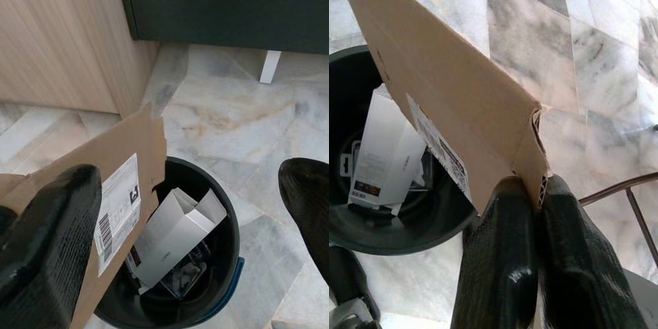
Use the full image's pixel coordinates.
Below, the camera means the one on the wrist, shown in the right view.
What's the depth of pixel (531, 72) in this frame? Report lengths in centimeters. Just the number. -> 84.1
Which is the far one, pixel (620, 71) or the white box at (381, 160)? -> pixel (620, 71)
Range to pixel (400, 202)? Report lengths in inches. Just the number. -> 23.3
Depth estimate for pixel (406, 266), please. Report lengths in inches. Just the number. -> 24.5
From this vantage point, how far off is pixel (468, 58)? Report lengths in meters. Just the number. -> 0.100
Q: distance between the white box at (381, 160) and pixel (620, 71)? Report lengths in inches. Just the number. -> 35.5
